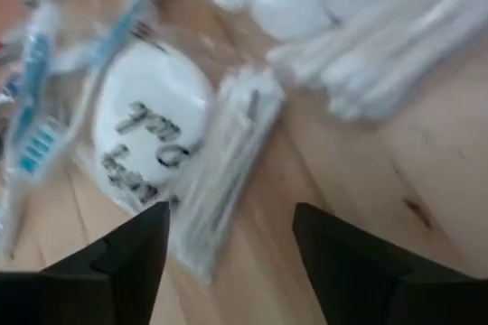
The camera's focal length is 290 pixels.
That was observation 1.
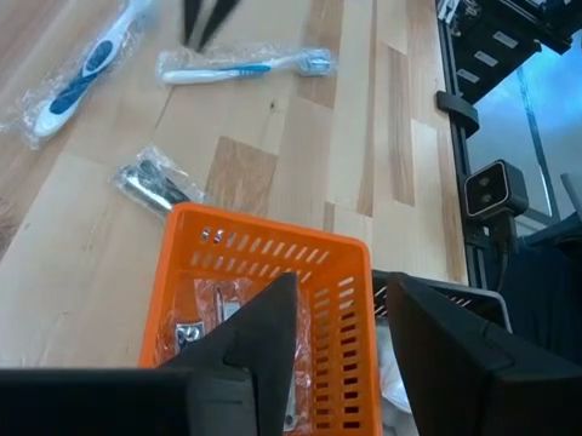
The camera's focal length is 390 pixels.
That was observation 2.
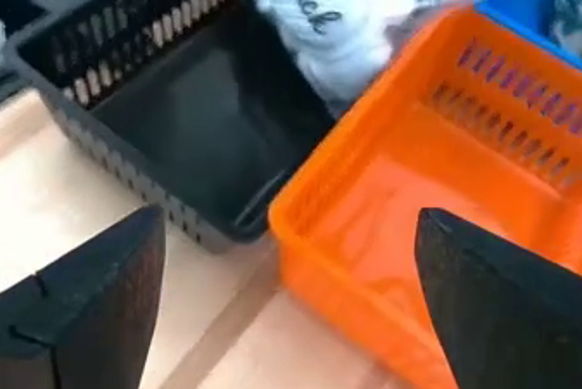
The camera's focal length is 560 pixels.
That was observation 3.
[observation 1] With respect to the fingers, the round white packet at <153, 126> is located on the left.
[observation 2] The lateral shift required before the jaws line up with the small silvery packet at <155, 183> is 11.3cm left.
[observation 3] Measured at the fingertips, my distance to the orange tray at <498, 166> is 19.3cm.
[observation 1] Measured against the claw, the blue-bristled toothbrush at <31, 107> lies left.
